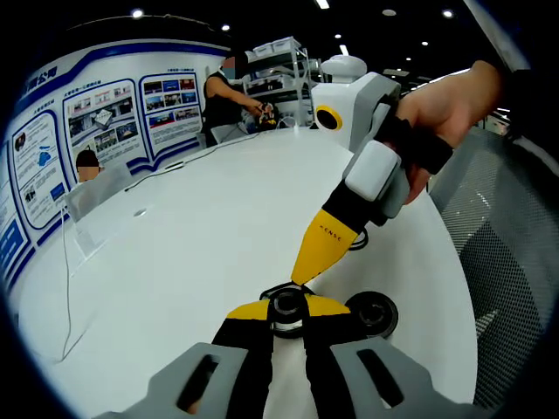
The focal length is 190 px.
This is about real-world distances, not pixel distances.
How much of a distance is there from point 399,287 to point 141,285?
10.97 inches

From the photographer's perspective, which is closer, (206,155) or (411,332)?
(411,332)

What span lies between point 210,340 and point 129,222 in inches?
14.92

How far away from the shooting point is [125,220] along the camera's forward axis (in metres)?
0.34

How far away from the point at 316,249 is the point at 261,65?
284.0 centimetres

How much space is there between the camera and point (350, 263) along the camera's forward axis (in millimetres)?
169

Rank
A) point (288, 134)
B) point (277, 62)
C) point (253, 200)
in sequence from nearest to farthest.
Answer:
point (253, 200), point (288, 134), point (277, 62)

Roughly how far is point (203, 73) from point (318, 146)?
8.483ft

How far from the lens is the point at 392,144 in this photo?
0.09m

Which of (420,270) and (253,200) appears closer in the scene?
(420,270)

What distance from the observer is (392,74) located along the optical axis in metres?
3.88

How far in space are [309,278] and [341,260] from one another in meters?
0.08

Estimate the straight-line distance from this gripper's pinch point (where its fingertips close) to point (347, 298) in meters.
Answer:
0.05

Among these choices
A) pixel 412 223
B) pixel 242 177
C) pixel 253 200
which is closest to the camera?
pixel 412 223

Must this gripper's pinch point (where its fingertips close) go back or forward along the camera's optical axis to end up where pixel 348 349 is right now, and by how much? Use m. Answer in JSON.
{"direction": "back", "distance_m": 0.065}

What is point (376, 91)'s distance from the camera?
104mm

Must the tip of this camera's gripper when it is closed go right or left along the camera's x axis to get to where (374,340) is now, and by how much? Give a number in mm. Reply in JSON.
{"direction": "right", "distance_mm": 32}

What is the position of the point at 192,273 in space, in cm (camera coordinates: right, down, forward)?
(-10.0, 6.7, 18.0)

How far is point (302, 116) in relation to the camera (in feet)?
7.15

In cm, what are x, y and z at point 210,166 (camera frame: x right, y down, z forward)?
(-26.8, -17.6, 63.4)

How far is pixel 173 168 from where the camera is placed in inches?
29.12

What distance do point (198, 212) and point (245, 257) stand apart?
16.7 cm

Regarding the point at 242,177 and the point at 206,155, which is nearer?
the point at 242,177

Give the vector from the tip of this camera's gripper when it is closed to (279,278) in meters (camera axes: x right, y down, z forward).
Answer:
(-0.007, 0.002, 0.050)

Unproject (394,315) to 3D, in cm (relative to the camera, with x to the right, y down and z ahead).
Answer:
(7.5, 6.9, 9.4)

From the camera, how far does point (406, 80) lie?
391.7 centimetres

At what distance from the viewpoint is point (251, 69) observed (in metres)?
2.10
